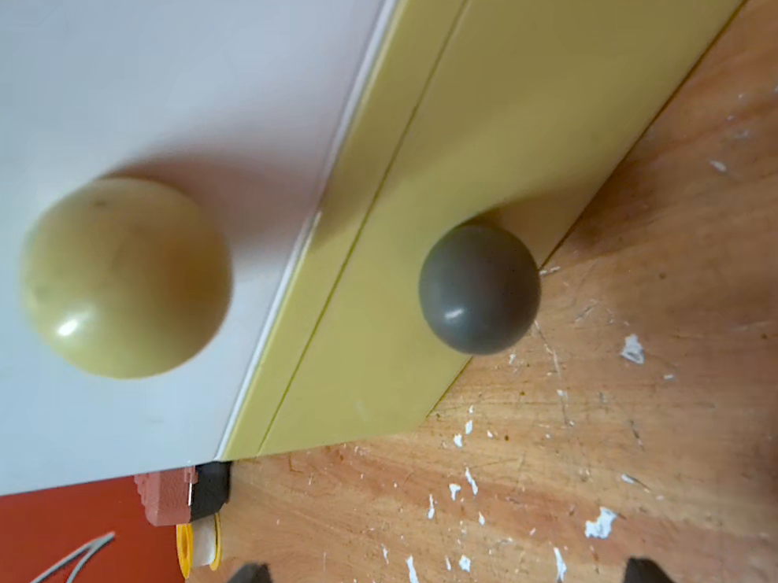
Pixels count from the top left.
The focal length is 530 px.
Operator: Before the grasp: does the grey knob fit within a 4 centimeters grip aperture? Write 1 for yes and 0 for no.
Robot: 1
